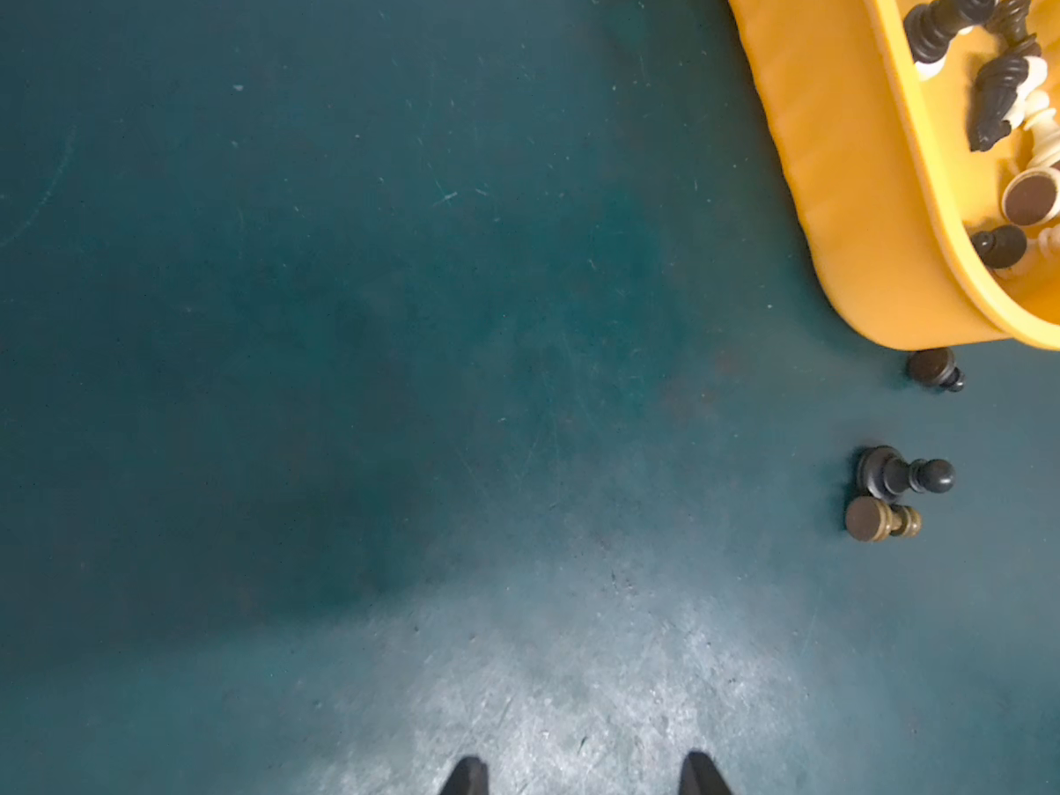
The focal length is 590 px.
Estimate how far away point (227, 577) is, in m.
0.156
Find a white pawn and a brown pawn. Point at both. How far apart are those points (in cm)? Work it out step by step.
White pawn: pixel (1055, 245), depth ≈ 23.0 cm
Brown pawn: pixel (879, 519), depth ≈ 20.9 cm
Gap in the image plane ≈ 12.6 cm
Depth gap = 23.0 - 20.9 = 2.1 cm
Total distance = √(gap in the image plane² + depth gap²) = √(12.6² + 2.1²) = 12.8 cm
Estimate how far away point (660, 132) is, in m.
0.201
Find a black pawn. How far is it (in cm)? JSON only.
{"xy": [960, 10], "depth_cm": 17.9}
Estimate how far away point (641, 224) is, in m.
0.198
